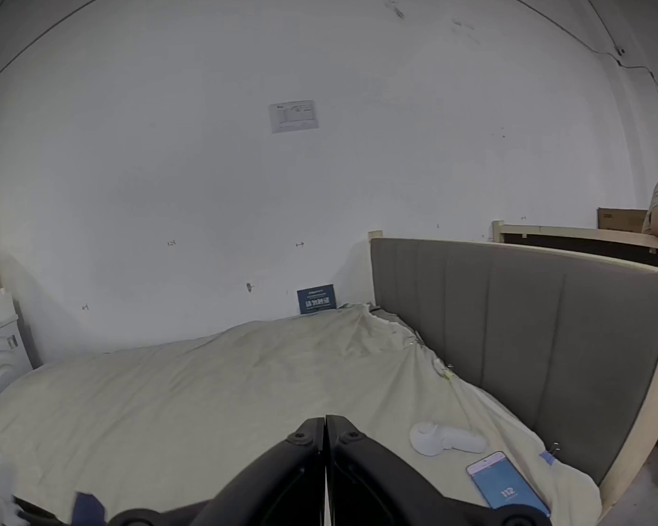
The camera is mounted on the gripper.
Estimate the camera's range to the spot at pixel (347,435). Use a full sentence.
The spot at pixel (347,435) has a depth from the camera of 3.1 inches.
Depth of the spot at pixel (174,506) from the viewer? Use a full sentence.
Seen from the camera, the spot at pixel (174,506) lies at a depth of 10.5 inches.
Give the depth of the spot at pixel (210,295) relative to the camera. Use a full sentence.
The photo places the spot at pixel (210,295) at a depth of 47.3 inches.
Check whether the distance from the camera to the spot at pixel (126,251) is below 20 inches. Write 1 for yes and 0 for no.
0
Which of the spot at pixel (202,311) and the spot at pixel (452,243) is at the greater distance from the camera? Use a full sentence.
Of the spot at pixel (202,311) and the spot at pixel (452,243), the one with the larger depth is the spot at pixel (202,311).
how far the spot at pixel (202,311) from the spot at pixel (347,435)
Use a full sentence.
Going straight from the spot at pixel (202,311) to the spot at pixel (347,435) covers 50.9 inches.
